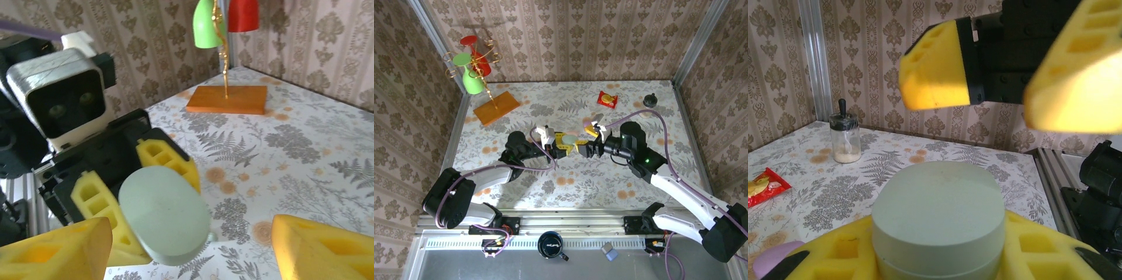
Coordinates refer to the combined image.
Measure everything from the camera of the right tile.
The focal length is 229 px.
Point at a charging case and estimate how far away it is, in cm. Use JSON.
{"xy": [937, 218], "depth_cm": 6.3}
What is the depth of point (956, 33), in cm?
14.3
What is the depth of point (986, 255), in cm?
6.1
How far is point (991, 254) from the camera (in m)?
0.062
